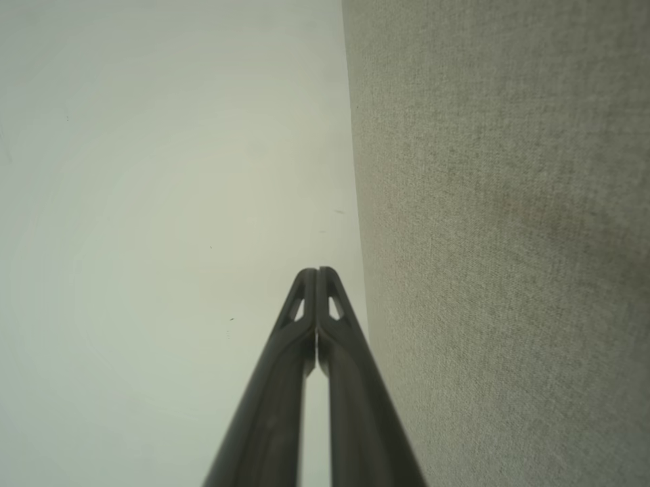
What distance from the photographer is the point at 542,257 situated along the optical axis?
12.1cm

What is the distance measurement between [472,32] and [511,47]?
26 mm

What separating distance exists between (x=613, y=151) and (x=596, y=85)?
0.020 m

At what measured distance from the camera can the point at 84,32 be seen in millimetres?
426

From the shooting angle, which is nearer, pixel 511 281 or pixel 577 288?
pixel 577 288

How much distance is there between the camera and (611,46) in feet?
0.295

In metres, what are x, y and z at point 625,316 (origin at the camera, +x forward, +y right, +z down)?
(0.094, 0.090, 0.022)

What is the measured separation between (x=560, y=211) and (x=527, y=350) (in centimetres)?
6.0

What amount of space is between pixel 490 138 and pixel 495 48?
0.109 ft

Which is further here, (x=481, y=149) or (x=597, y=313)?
(x=481, y=149)

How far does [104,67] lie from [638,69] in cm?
53.8

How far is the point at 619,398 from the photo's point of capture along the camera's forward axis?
97 mm

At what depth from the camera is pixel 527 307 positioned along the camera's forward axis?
0.427 feet

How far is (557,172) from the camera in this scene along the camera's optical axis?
0.111 meters

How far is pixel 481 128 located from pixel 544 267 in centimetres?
6.4

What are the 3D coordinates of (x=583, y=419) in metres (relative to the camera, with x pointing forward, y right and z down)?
(0.110, 0.093, 0.063)

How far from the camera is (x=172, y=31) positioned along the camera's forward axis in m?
0.442

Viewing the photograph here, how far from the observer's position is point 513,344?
0.460 feet

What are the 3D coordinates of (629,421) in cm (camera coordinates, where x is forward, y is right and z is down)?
(9.4, 9.5, 5.5)

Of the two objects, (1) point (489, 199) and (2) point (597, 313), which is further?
(1) point (489, 199)

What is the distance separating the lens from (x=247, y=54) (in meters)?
0.462
